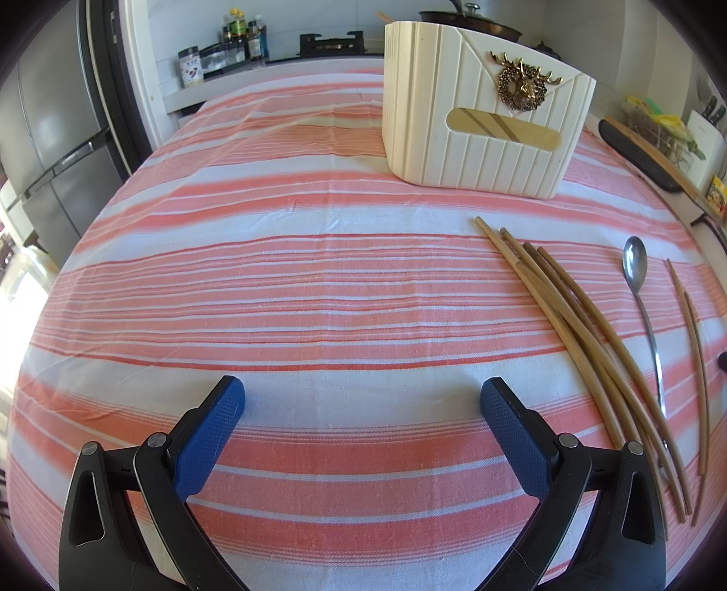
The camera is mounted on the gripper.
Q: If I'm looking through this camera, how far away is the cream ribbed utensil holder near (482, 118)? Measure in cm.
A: I'd estimate 14.5 cm.
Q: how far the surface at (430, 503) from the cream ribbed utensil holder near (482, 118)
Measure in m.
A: They're about 0.212 m apart.
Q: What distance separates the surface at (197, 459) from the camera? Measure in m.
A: Roughly 0.065 m.
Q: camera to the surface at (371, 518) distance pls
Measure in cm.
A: I'd estimate 7.8 cm.
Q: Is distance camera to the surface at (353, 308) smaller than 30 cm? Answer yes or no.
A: yes
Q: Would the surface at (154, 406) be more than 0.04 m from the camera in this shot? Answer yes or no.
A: yes
